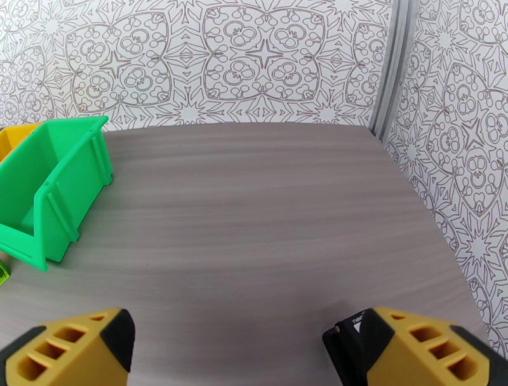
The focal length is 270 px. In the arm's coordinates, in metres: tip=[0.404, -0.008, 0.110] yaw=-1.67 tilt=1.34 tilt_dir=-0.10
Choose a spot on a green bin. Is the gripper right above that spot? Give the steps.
Green bin: pixel (53, 176)
Where the gripper would land: (253, 375)
Gap right in the picture ≈ -0.177 m
Gap up in the picture ≈ 0.115 m
Picture right, in the arm's axes = (cos(yaw), sin(yaw)) = (cos(-1.67), sin(-1.67)) = (-0.099, -0.995)
Picture up, in the arm's axes = (-sin(yaw), cos(yaw)) = (0.995, -0.099)
Move = gap right * picture right + gap up * picture up = -0.177 * (-0.099, -0.995) + 0.115 * (0.995, -0.099) = (0.132, 0.165) m
New position = tip + move = (0.404, -0.008) + (0.132, 0.165) = (0.536, 0.157) m
Distance to move = sqrt(0.132^2 + 0.165^2) = 0.211 m
Lined up (within 0.02 m)? 0.211 >= 0.02, so no
